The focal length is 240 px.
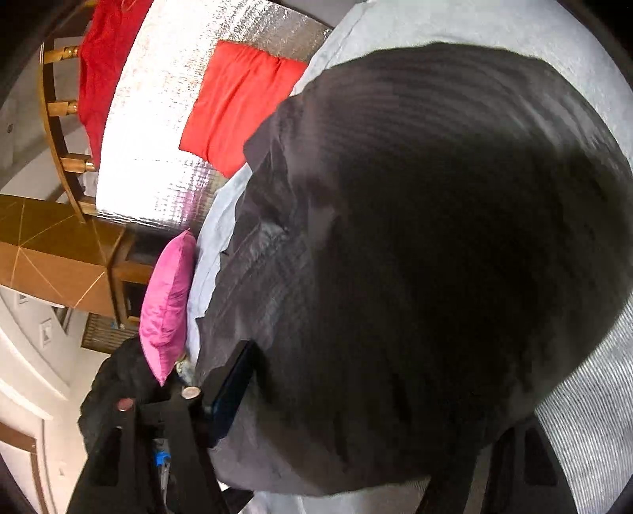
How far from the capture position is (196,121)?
23.13 inches

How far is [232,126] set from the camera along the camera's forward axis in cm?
54.7

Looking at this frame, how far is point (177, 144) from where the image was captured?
0.675 metres

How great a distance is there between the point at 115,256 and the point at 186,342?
0.534 m

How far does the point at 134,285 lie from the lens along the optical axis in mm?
816

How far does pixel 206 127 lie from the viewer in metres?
0.585

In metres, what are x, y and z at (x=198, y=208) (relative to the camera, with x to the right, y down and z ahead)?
(-0.514, -0.291, 0.908)

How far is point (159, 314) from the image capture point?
51.2cm

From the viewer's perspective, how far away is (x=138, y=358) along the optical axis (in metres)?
0.638

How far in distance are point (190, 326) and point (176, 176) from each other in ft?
1.916

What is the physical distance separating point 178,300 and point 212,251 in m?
0.168

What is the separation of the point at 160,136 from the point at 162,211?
33.1cm

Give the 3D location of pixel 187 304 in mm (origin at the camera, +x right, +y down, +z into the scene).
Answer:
(-361, 71, 591)

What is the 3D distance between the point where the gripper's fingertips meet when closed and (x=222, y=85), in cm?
75.0

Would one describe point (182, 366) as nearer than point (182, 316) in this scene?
No

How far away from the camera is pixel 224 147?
1.938 feet

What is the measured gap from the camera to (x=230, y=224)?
0.481m

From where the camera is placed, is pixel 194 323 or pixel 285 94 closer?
pixel 285 94

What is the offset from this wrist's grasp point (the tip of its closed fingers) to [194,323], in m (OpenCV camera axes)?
(-0.351, 0.090, 0.478)

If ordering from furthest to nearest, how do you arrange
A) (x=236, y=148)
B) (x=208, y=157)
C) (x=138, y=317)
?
(x=138, y=317) → (x=208, y=157) → (x=236, y=148)

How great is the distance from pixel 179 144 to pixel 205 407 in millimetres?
918

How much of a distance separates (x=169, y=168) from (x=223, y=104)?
0.372 metres

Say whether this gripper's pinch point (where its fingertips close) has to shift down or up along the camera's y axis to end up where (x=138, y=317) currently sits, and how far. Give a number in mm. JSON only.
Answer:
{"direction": "down", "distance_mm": 160}

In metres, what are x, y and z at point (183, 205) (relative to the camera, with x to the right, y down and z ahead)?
(-0.569, -0.303, 0.865)

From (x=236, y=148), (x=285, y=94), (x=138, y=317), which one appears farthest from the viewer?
(x=138, y=317)

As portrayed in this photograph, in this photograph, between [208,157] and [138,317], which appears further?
[138,317]
